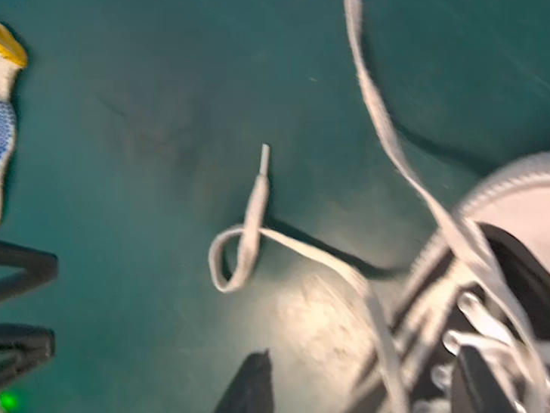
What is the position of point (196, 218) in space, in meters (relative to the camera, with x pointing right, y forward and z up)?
(-0.051, 0.373, -0.004)

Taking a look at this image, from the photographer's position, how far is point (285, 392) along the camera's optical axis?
0.337 metres

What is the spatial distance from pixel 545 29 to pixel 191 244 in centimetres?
26.1

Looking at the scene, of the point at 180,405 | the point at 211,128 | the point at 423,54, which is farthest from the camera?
the point at 180,405

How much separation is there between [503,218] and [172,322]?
0.822 feet

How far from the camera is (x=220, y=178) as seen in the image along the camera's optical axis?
0.357m

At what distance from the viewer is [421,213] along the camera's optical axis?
27.5 centimetres

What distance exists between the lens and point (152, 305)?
40.2cm

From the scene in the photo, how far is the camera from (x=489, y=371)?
88mm

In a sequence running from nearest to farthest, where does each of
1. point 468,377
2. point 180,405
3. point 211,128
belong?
point 468,377
point 211,128
point 180,405

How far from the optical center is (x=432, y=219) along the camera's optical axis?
27.1 centimetres

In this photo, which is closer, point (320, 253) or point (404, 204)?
point (404, 204)

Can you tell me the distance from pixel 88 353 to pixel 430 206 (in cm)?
29.8

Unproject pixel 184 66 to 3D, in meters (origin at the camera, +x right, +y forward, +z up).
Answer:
(-0.064, 0.372, 0.097)

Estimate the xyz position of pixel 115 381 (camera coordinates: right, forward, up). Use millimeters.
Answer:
(-110, 428, -111)

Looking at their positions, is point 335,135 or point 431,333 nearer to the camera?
point 431,333

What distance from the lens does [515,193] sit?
21.1cm

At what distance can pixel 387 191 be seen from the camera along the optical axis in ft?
0.937

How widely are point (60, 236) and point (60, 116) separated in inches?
3.63

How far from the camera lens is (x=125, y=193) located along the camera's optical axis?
1.358ft

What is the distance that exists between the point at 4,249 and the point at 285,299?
154 millimetres

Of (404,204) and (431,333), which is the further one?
(404,204)

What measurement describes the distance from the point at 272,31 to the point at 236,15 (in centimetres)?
3.3
